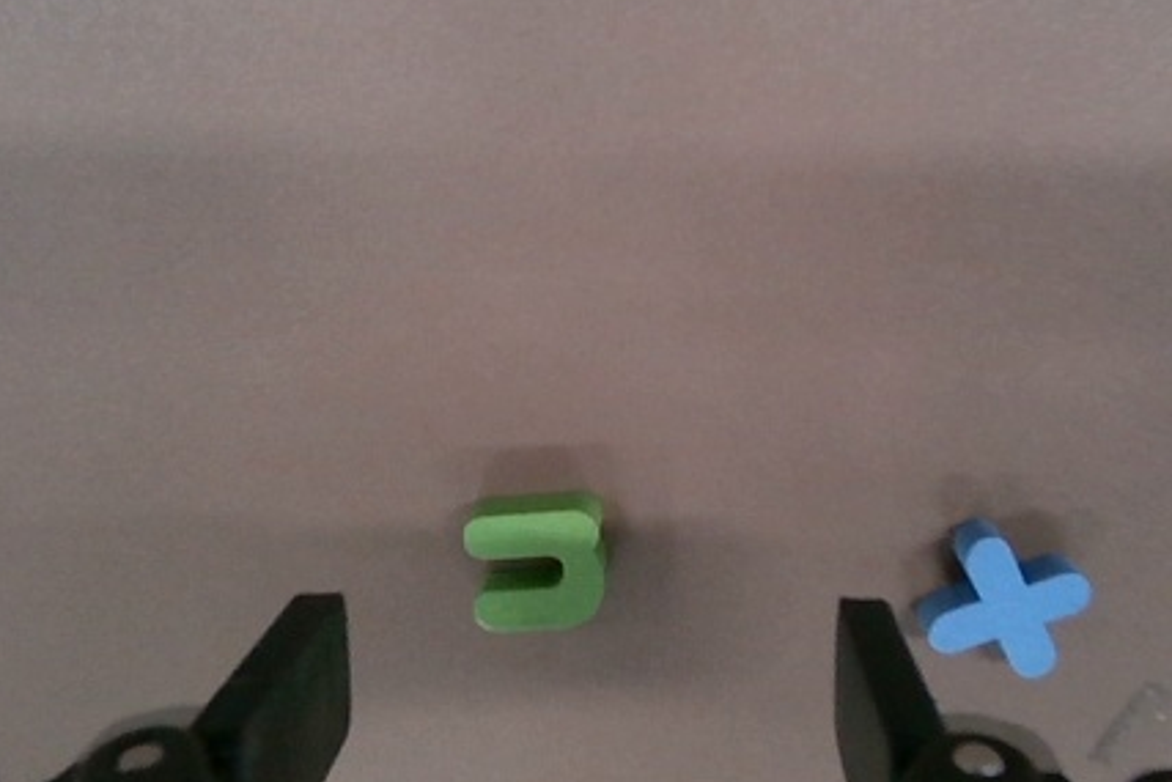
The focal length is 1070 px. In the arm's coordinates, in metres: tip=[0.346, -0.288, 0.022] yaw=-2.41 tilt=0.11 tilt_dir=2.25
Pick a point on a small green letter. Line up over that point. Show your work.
Small green letter: pixel (542, 539)
Spot straight below the gripper: (599, 597)
Error right in the image: about -0.010 m
Error up in the image: about 0.012 m
Image right, in the arm's axes = (cos(yaw), sin(yaw)) = (cos(-2.41), sin(-2.41)) = (-0.744, -0.668)
Image up, in the arm's axes = (-sin(yaw), cos(yaw)) = (0.668, -0.744)
Move = error right * image right + error up * image up = -0.010 * (-0.744, -0.668) + 0.012 * (0.668, -0.744) = (0.015, -0.002) m
Goal = tip + move = (0.346, -0.288) + (0.015, -0.002) = (0.361, -0.290) m
Distance to move = sqrt(0.015^2 + (-0.002)^2) = 0.015 m
Lined up before moving (within 0.02 m)? 0.015 < 0.02, so yes
